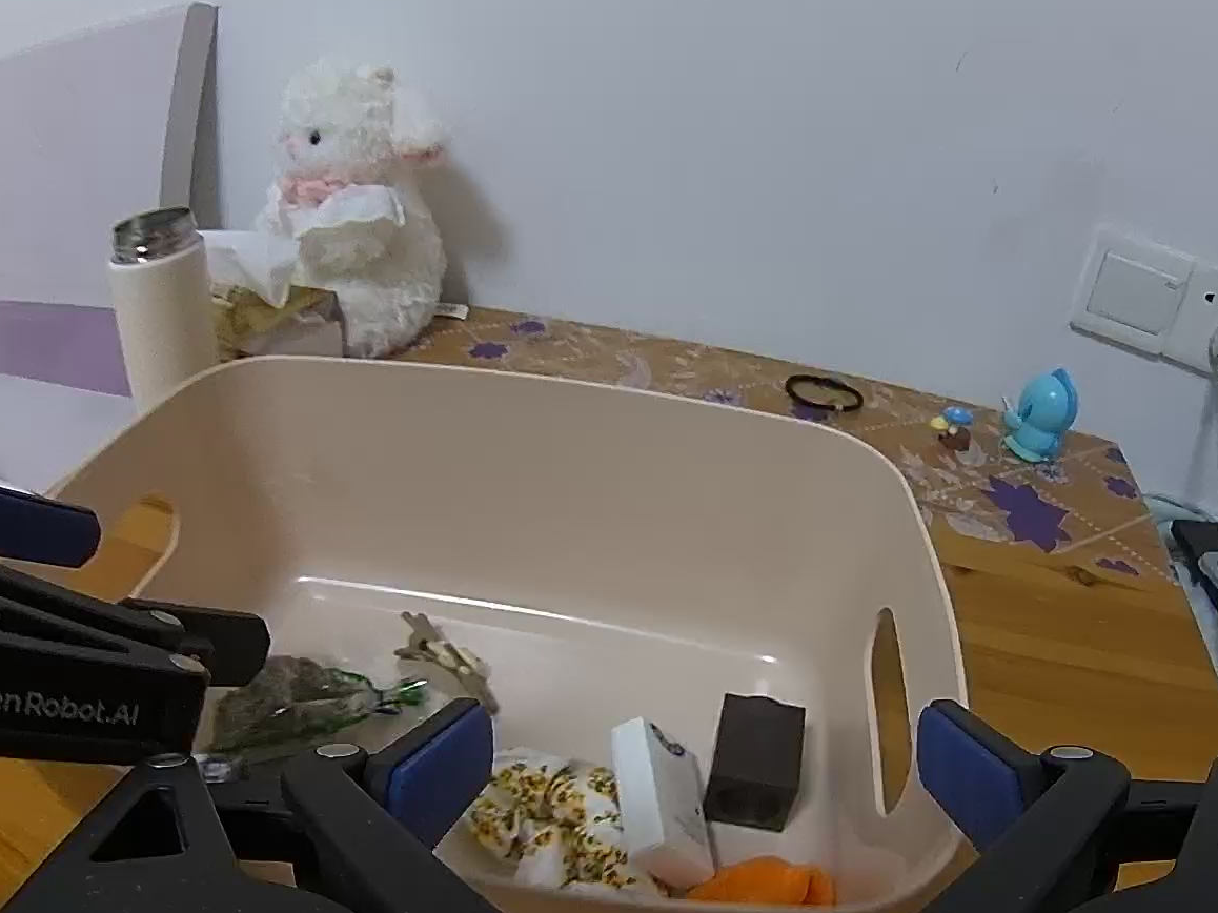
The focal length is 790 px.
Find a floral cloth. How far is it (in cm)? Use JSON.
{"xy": [553, 828], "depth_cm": 25.2}
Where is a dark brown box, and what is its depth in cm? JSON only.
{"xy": [758, 765], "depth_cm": 27.4}
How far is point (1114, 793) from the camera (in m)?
0.08
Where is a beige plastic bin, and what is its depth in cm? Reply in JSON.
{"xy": [532, 433], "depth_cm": 30.9}
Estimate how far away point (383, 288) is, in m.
0.53
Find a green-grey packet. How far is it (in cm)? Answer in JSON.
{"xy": [285, 702], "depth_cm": 25.9}
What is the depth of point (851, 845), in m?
0.24
